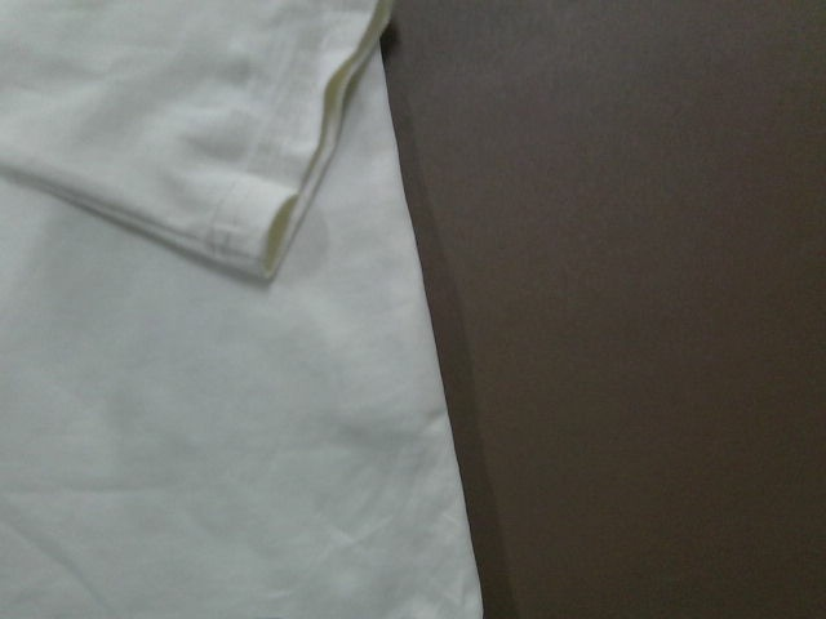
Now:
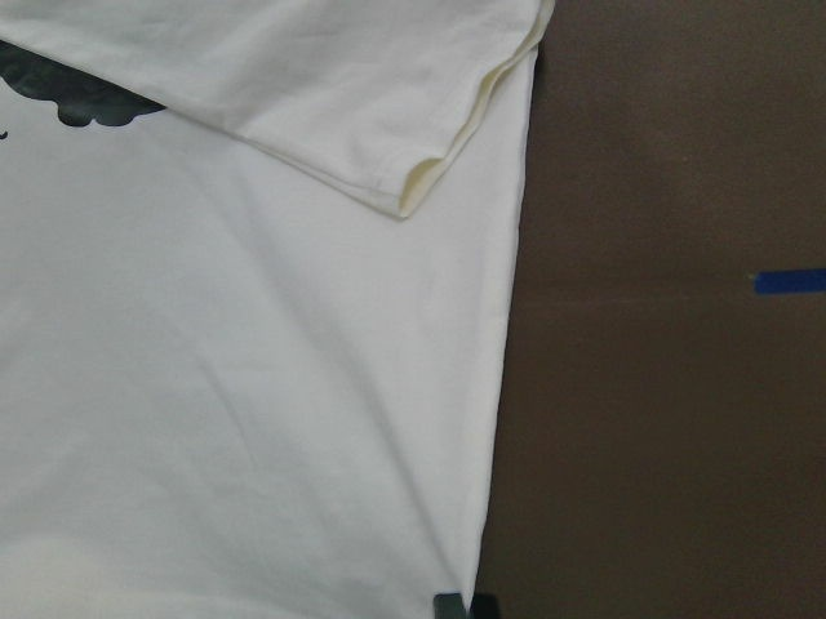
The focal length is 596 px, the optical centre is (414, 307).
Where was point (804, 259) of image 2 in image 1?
out of view
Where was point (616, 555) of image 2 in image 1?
out of view
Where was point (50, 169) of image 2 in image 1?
out of view
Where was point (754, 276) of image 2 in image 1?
out of view
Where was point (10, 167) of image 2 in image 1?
out of view
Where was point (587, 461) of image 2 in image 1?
out of view
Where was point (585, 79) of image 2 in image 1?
[558, 523]
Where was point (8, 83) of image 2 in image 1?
out of view
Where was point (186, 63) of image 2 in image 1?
out of view
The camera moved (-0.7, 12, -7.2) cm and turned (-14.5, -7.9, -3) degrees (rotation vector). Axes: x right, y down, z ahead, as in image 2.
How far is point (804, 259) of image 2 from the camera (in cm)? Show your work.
In image 1: out of view, so can't triangulate
Depth by eye ≈ 24.8 cm
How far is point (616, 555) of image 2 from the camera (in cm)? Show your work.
In image 1: out of view, so can't triangulate
Depth by eye ≈ 29.2 cm
